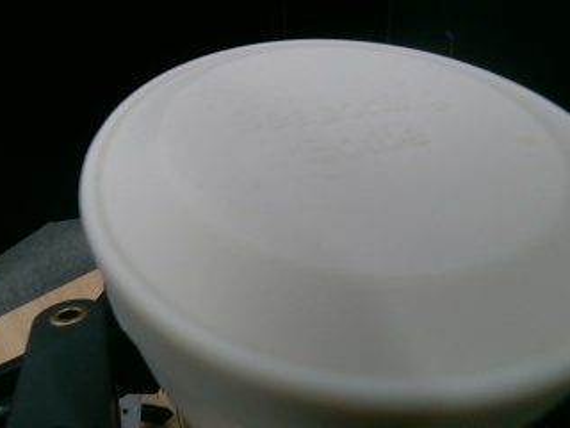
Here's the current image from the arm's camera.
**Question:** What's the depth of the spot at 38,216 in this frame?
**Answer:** 1225 mm

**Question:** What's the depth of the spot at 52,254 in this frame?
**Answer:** 1187 mm

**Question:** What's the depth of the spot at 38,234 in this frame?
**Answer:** 1245 mm

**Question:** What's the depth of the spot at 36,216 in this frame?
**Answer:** 1221 mm

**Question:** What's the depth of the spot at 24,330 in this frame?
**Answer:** 525 mm

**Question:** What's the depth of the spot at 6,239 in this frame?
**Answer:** 1177 mm

